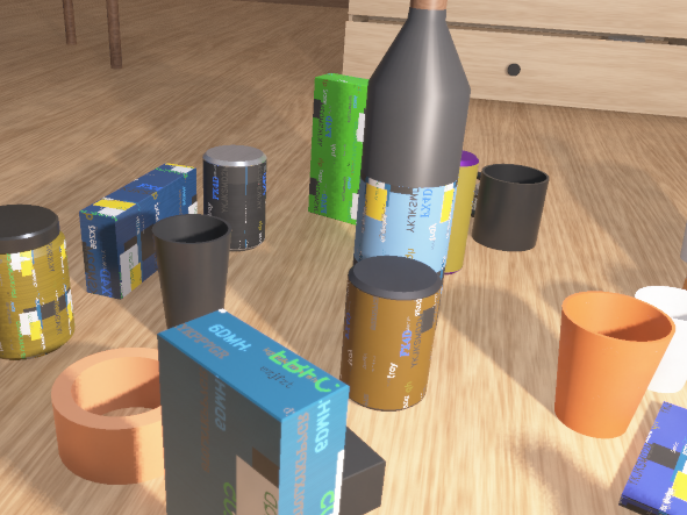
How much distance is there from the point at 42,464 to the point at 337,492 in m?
0.27

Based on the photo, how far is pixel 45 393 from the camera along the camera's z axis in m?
0.58

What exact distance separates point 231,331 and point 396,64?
33.6 cm

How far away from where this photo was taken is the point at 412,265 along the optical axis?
59.3 centimetres

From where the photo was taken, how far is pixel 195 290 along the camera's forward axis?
0.61m

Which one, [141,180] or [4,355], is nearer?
[4,355]

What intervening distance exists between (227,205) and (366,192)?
0.23 meters

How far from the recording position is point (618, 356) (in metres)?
0.54

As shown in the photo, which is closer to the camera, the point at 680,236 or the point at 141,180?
the point at 141,180

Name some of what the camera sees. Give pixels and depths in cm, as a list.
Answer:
- jar (16, 280): 58.6 cm
- can (388, 331): 55.9 cm

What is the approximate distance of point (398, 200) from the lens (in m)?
0.64

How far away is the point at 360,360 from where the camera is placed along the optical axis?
0.58 meters

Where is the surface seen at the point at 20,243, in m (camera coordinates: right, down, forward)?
(-0.262, -0.012, 0.579)

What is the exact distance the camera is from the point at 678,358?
24.79 inches

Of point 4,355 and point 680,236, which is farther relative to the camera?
point 680,236

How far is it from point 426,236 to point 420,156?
0.244ft

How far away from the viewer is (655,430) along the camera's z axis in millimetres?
584

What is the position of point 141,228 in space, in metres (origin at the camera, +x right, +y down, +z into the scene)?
(-0.210, -0.030, 0.748)
